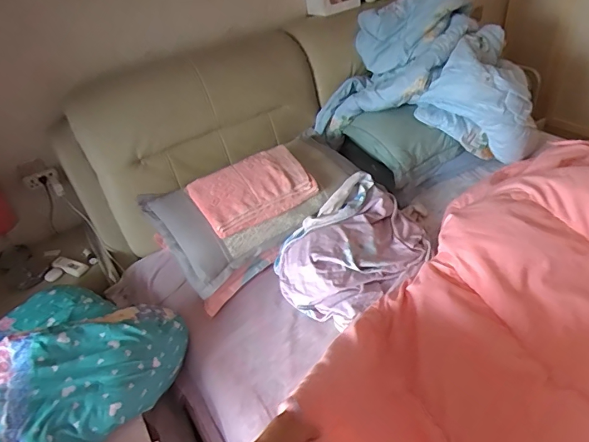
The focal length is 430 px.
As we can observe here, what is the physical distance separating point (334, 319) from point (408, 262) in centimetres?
28.6

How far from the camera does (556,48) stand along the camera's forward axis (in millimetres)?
2282

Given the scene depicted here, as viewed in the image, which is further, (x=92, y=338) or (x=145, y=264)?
(x=145, y=264)

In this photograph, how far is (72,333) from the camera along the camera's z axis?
102.0 centimetres

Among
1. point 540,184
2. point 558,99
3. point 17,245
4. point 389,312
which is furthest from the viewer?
point 558,99

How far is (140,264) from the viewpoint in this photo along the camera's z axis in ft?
4.926

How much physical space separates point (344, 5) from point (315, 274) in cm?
120.5

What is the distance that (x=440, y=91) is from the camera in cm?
157.2

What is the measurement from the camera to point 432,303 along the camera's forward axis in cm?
110.7

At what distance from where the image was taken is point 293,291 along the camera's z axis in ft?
4.139

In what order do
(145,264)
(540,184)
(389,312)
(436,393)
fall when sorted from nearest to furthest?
(436,393) → (389,312) → (540,184) → (145,264)

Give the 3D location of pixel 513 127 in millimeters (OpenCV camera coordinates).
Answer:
(786, -335, 1555)

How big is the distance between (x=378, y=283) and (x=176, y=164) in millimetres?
808

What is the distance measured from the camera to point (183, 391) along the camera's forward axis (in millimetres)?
1202

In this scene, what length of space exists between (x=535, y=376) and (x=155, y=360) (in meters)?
0.883

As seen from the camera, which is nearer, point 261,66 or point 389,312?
point 389,312

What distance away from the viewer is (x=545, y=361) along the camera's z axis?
1001 mm

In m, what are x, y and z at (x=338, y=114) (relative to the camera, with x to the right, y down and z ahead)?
(0.168, -0.409, 1.671)

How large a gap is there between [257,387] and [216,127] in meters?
0.897

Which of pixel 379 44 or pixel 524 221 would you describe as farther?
pixel 379 44

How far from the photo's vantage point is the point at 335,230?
1.275 metres

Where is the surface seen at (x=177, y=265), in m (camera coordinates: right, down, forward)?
(-0.394, 0.151, 1.457)

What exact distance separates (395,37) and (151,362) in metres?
1.397
